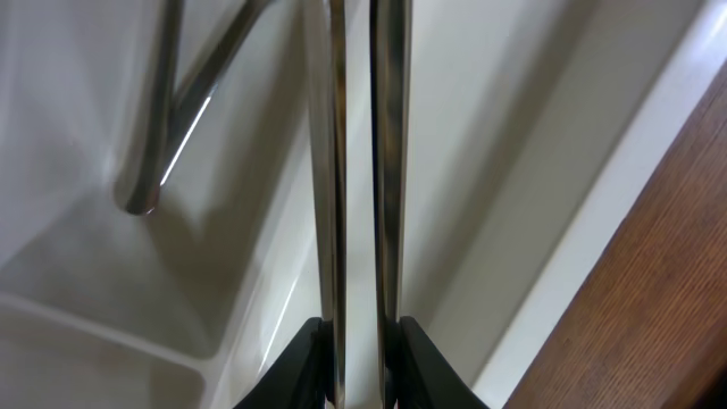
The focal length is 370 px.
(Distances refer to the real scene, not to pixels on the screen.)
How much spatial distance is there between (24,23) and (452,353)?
233 millimetres

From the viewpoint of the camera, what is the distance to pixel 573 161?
13.6 centimetres

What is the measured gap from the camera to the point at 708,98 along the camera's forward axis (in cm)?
16.3

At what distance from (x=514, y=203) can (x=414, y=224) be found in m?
0.047

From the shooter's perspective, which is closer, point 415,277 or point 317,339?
point 317,339

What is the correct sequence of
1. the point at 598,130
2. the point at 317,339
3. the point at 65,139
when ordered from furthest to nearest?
the point at 65,139
the point at 598,130
the point at 317,339

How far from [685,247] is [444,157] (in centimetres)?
13.1

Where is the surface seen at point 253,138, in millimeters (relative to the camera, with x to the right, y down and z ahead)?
(-52, -31, 171)

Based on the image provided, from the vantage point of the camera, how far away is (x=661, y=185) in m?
0.175

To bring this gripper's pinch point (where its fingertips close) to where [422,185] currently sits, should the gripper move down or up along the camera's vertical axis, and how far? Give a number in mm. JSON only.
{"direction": "up", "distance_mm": 43}

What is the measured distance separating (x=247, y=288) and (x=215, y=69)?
0.343 ft

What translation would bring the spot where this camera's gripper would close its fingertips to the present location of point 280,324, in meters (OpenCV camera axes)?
(-0.044, 0.029, 0.099)

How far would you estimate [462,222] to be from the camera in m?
0.177

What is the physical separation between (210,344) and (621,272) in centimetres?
20.3

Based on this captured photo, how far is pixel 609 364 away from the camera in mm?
203

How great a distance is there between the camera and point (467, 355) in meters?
0.157

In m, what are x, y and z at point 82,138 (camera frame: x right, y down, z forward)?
(-0.126, -0.030, 0.163)

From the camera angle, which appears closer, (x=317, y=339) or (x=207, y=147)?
(x=317, y=339)

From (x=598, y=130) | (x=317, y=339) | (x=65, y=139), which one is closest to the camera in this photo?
(x=317, y=339)

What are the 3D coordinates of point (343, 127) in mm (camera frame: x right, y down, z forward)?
(-10, -35, 166)

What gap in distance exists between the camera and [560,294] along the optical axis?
13.5 centimetres

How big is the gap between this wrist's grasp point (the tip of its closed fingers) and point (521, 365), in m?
0.085

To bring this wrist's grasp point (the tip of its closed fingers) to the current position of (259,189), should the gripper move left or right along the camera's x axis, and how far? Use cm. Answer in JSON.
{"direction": "left", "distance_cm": 5.0}

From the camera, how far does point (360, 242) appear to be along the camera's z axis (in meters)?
0.181

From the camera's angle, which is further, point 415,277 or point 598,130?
point 415,277

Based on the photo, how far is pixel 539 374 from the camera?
20.7 centimetres

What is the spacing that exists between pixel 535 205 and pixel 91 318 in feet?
0.628
